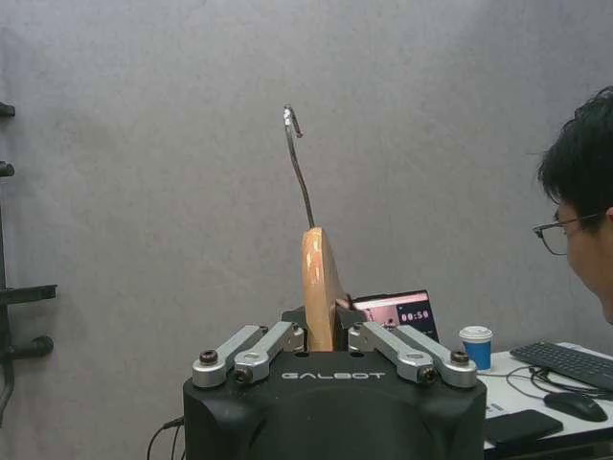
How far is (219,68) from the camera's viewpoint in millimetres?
1231

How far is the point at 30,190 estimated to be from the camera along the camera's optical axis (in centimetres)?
115.1

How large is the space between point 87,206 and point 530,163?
150.2cm

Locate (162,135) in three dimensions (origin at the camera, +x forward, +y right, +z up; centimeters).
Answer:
(120.1, -44.9, 30.9)

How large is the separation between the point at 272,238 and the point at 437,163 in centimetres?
62.3

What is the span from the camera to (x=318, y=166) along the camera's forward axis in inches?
49.22

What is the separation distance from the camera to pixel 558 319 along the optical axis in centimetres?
132.5

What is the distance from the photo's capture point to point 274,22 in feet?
4.125

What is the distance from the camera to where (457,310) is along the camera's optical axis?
128.3cm

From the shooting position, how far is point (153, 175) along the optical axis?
3.911ft

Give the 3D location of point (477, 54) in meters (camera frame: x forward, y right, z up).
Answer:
(1.330, 0.624, 0.634)

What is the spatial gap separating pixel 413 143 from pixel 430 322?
1.983 feet

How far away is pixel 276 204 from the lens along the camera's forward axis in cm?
122.9

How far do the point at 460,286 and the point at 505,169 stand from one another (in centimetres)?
44.6

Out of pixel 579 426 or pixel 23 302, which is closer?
pixel 579 426

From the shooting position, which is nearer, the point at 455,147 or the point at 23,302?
the point at 23,302

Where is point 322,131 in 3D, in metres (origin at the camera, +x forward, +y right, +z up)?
(1.257, 0.066, 0.335)

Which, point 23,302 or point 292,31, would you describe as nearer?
point 23,302

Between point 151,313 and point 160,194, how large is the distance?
37.8cm

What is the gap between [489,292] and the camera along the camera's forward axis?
4.260 ft

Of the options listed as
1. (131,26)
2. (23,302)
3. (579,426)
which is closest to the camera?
(579,426)

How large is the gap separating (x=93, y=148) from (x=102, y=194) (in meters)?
0.149

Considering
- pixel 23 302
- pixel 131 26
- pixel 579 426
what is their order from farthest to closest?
1. pixel 131 26
2. pixel 23 302
3. pixel 579 426
